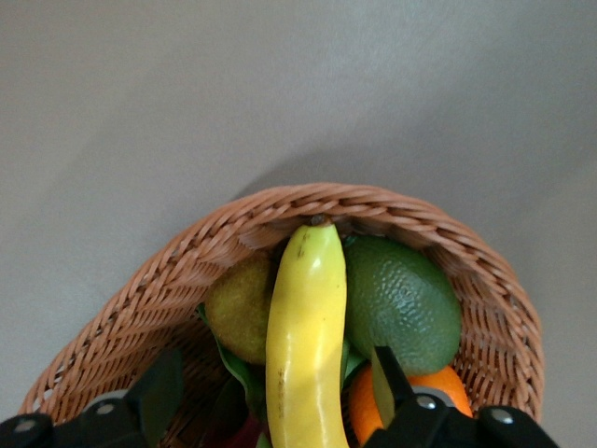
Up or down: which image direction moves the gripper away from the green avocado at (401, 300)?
Down
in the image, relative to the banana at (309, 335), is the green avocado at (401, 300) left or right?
Right
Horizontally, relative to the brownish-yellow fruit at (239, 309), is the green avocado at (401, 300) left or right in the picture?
Right
